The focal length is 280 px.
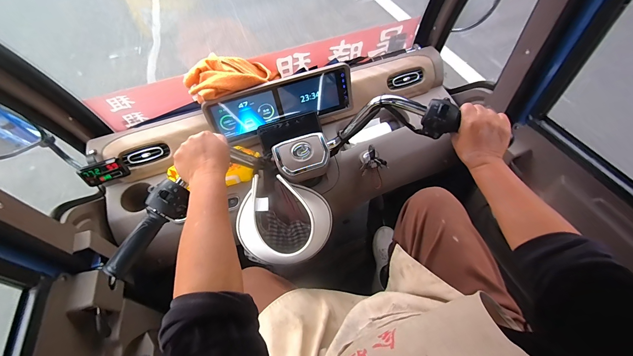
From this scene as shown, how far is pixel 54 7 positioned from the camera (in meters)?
0.666

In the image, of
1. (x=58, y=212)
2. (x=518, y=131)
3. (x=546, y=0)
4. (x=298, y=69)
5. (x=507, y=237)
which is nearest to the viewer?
(x=507, y=237)

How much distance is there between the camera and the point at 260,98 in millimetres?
696

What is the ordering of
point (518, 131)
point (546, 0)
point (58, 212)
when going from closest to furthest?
point (546, 0) < point (58, 212) < point (518, 131)

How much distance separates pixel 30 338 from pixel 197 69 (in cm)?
56.7

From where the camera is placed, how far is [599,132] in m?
1.026

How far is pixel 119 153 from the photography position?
0.671m

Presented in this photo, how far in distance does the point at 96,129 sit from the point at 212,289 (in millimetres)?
650

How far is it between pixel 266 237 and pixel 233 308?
0.446 meters

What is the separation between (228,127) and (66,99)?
1.152ft

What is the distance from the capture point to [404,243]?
678mm

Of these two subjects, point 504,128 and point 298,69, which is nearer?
point 504,128

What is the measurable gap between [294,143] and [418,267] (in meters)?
0.392

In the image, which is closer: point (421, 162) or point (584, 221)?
point (584, 221)

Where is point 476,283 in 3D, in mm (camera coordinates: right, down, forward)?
(310, 205, 547)

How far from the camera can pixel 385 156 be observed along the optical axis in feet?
2.873

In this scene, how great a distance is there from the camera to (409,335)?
0.336m

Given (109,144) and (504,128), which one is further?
(109,144)

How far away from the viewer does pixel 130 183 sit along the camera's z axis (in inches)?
27.81

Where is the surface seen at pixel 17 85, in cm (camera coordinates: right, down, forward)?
(-57.5, -17.9, 54.4)

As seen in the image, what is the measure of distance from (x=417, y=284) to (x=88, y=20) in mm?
1032

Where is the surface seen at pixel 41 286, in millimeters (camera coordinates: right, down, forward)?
(-475, 188, 488)

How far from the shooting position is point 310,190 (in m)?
0.705
